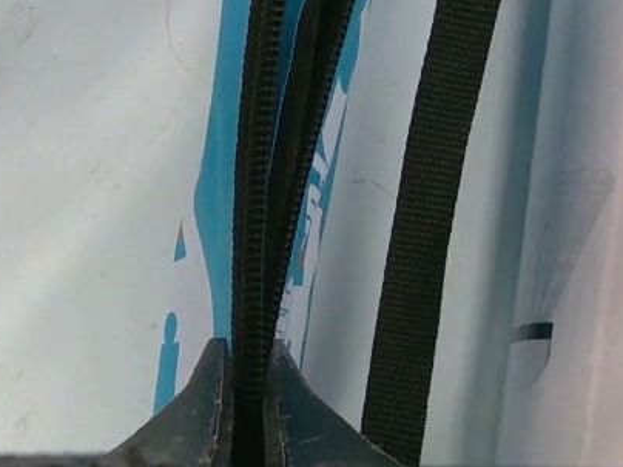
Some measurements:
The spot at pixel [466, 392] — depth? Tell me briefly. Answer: Estimated at 25.7 centimeters.
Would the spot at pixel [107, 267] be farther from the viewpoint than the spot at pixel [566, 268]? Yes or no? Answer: yes
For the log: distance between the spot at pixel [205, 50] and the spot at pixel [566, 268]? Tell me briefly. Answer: 19.5 centimeters
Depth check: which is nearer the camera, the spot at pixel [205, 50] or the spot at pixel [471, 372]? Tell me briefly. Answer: The nearer one is the spot at pixel [471, 372].
